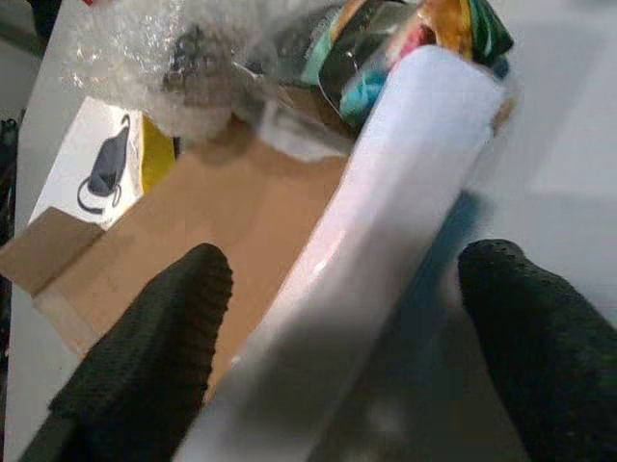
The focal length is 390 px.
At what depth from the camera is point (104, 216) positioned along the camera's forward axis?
24.6cm

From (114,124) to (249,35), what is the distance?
160 mm

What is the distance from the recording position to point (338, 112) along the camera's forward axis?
0.121 m

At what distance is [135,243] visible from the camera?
7.56 inches

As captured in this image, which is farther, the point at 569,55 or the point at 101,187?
the point at 101,187

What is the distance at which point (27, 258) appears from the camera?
18.5 cm

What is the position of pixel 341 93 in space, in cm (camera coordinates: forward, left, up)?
(11.7, -0.9, 4.1)

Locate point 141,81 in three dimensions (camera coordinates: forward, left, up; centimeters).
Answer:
(16.0, 7.0, 6.2)

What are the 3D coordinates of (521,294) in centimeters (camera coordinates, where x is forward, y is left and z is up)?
(7.4, -3.9, -1.2)

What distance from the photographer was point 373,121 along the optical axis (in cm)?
9.1

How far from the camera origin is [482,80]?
0.087 metres

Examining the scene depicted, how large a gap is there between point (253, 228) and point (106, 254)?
0.080m

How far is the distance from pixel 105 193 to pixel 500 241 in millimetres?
241

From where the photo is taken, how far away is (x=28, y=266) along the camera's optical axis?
18.5cm

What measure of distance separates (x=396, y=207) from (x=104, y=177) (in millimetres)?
238

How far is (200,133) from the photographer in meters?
0.185

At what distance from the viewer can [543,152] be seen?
10.4 cm

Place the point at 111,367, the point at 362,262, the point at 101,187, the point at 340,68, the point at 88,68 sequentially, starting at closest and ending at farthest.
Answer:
the point at 111,367 → the point at 362,262 → the point at 340,68 → the point at 88,68 → the point at 101,187

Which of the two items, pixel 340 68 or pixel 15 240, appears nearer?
pixel 340 68

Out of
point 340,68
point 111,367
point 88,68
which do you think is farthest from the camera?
point 88,68

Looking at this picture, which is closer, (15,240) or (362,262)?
(362,262)

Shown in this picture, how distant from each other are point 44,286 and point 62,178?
10.6cm
